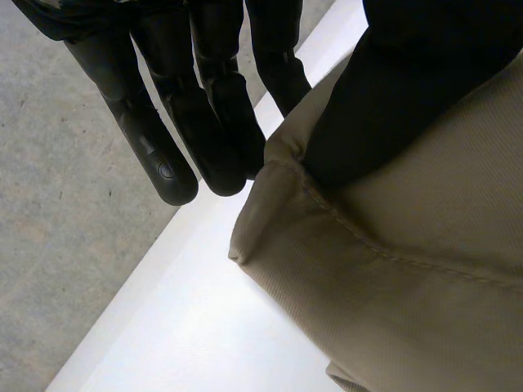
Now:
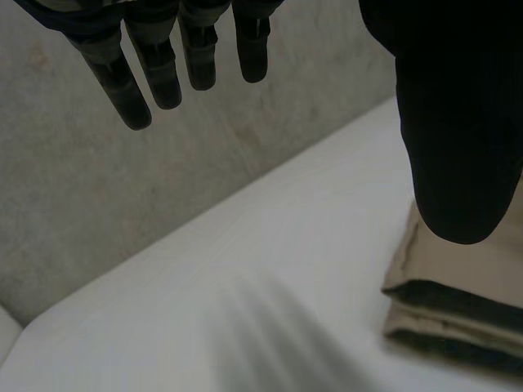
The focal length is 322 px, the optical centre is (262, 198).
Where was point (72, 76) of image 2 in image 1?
out of view
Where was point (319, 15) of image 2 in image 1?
out of view
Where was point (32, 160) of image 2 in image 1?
out of view
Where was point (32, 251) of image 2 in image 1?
out of view
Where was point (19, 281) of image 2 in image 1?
out of view
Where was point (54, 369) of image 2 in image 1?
out of view
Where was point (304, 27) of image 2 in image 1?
out of view
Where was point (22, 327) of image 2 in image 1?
out of view
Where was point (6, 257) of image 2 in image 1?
out of view
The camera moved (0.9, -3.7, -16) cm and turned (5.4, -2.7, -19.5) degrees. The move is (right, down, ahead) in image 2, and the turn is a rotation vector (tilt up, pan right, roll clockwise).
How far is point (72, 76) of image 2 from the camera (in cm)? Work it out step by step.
Same point in image 1: out of view, so can't triangulate
Estimated depth ≈ 59.6 cm
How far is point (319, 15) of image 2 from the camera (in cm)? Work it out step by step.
Same point in image 1: out of view, so can't triangulate
Estimated depth ≈ 74.6 cm
